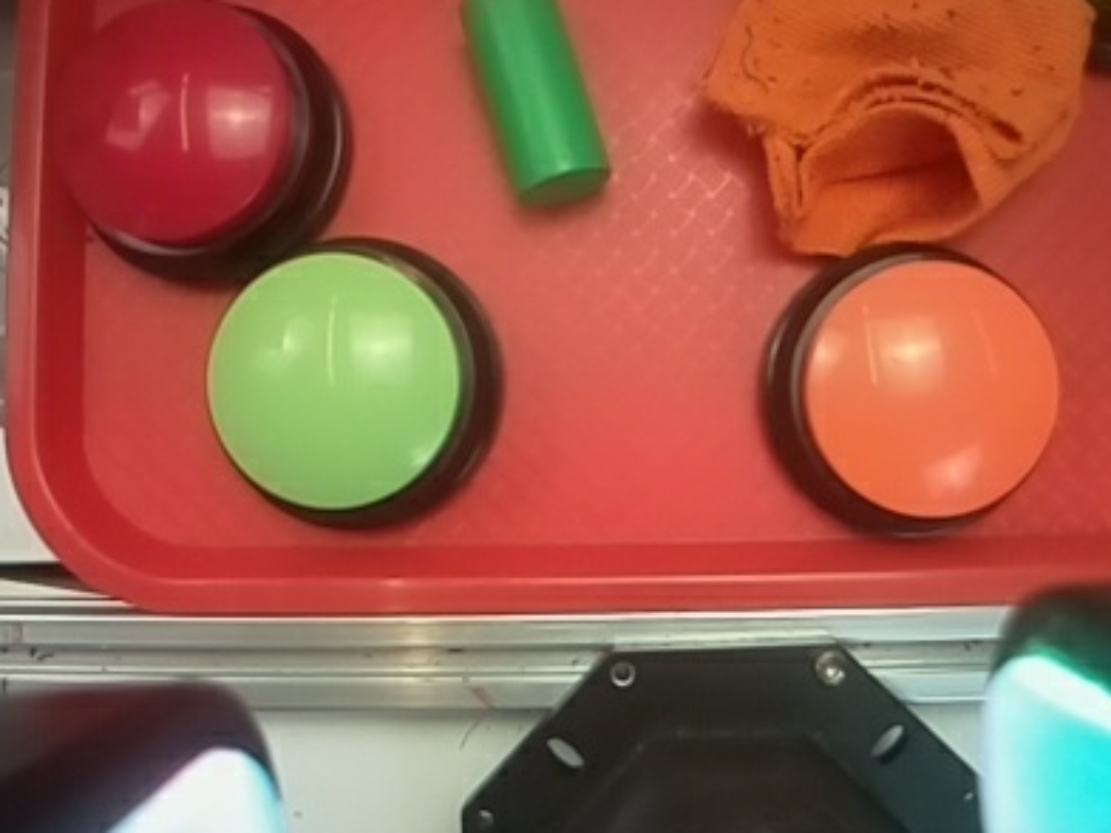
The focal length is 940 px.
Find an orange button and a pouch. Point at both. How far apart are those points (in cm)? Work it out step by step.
Orange button: at (922, 386), depth ≈ 25.5 cm
Pouch: at (894, 80), depth ≈ 25.6 cm
Offset in the image plane ≈ 8.5 cm
Depth offset = 25.6 - 25.5 = 0.1 cm
Straight-line distance = √(offset in the image plane² + depth offset²) = √(8.5² + 0.1²) = 8.5 cm
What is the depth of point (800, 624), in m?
0.280
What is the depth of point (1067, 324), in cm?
29.1
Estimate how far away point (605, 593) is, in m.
0.276
